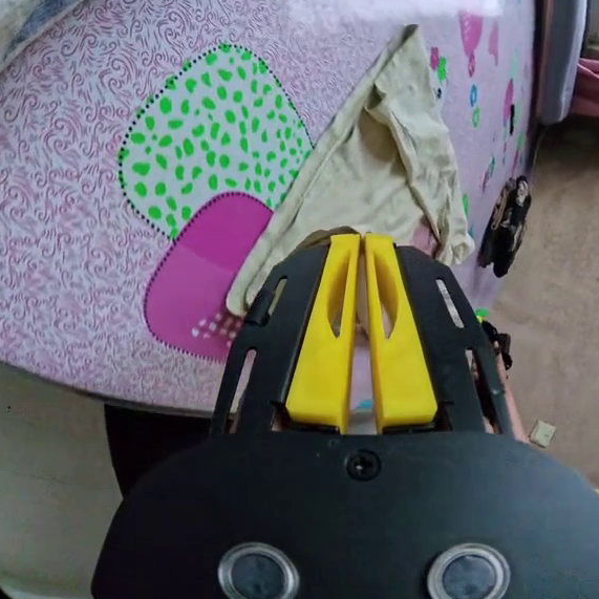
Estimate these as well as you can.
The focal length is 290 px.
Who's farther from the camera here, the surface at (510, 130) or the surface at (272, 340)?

The surface at (510, 130).

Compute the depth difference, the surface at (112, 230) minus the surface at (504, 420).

10.7 cm.

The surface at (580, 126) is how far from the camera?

114.4 cm.

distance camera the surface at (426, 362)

7.2 cm.

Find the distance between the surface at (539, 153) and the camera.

131.6 cm.

